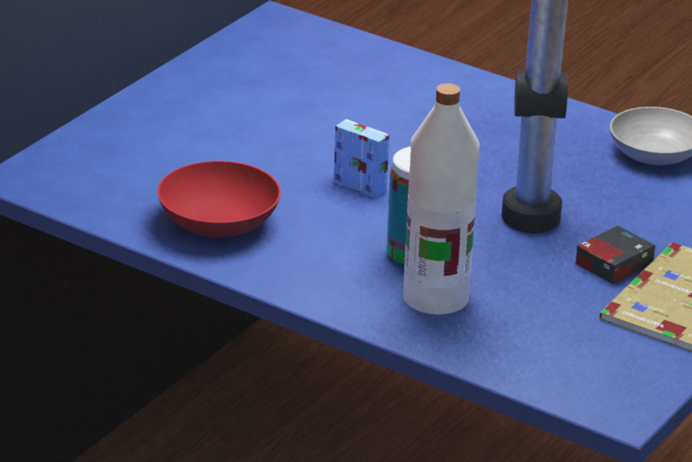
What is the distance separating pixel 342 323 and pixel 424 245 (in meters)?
0.149

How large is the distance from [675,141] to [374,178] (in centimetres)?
48.1

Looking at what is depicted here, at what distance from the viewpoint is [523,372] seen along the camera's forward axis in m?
3.235

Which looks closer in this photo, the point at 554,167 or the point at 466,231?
the point at 466,231

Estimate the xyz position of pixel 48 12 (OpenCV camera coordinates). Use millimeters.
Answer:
(-424, -311, 3635)

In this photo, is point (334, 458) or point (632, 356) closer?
point (632, 356)

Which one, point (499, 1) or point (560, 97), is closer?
point (560, 97)

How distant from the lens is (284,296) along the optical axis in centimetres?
337.2

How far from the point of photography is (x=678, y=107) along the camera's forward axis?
5.157m

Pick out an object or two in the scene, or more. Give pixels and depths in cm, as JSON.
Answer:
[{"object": "box", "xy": [361, 158], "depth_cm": 358.2}]

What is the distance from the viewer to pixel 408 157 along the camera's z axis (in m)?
3.396

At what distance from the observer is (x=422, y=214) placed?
3.277 metres

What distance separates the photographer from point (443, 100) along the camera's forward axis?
10.552 feet

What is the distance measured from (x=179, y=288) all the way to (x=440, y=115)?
105.7cm

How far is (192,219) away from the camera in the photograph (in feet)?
11.271

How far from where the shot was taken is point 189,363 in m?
4.280

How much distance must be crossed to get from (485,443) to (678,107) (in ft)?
4.137

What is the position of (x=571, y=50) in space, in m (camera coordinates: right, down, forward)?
(0.474, -0.380, 5.363)
